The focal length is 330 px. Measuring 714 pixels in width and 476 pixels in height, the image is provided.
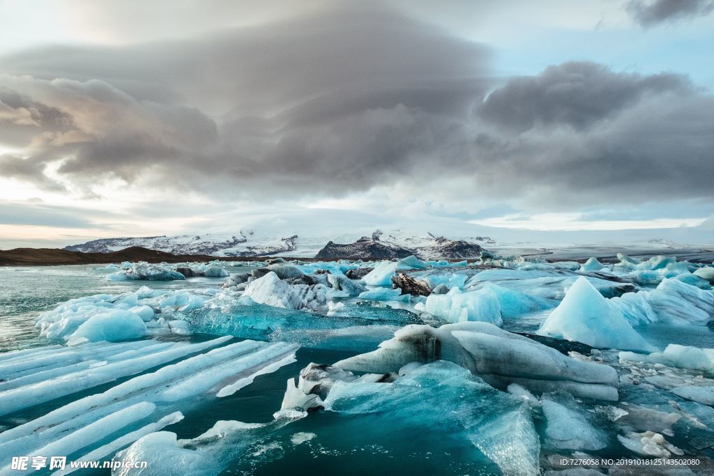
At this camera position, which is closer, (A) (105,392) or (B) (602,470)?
(B) (602,470)

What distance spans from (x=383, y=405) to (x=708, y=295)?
36.5 ft

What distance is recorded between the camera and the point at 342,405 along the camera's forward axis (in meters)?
2.94

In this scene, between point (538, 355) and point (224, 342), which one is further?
point (224, 342)

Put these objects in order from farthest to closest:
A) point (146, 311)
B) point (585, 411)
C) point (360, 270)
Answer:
1. point (360, 270)
2. point (146, 311)
3. point (585, 411)

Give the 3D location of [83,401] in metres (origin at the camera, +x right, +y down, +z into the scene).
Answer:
(-2.42, 1.44, 2.95)

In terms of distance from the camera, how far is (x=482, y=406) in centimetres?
283

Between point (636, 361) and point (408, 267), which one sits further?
point (408, 267)

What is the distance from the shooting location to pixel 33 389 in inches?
125

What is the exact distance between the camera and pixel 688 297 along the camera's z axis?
8750 mm

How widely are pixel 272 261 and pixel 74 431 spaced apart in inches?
1668

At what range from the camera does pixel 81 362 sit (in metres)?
4.07

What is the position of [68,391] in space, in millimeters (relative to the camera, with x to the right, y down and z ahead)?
(-2828, 1505, 3271)

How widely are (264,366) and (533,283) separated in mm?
9483

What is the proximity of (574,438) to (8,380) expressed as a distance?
530 centimetres

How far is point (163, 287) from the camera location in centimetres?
1670

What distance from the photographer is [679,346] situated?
433 centimetres

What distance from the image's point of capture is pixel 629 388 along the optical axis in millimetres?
3447

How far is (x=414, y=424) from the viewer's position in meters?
2.71

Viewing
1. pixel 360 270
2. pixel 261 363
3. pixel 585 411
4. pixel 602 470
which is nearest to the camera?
pixel 602 470

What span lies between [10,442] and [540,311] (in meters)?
9.39

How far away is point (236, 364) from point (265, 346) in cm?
100

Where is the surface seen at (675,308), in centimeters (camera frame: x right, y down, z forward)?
(754, 167, 790)
